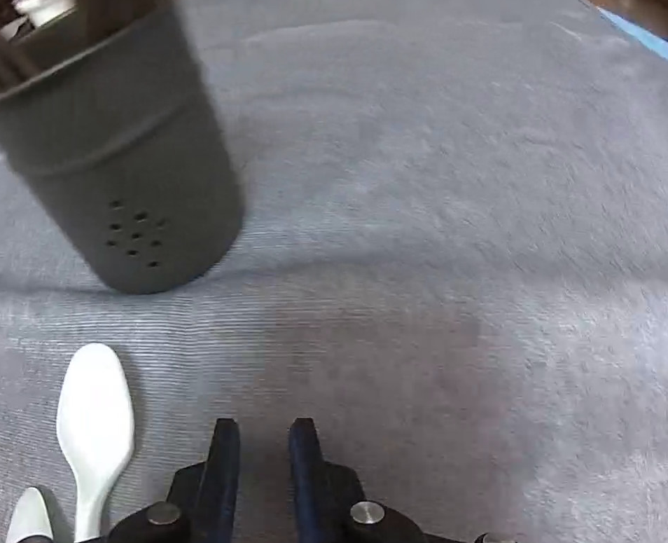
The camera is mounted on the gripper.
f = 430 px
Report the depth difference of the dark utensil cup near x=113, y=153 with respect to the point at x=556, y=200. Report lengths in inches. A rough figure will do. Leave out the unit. -3
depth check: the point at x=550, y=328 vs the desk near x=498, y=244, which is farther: desk near x=498, y=244
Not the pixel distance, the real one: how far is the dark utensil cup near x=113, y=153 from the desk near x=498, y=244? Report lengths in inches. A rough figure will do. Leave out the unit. 6
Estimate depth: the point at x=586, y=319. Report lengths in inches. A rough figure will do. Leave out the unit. 6
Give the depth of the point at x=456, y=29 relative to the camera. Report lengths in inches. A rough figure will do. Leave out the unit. 12
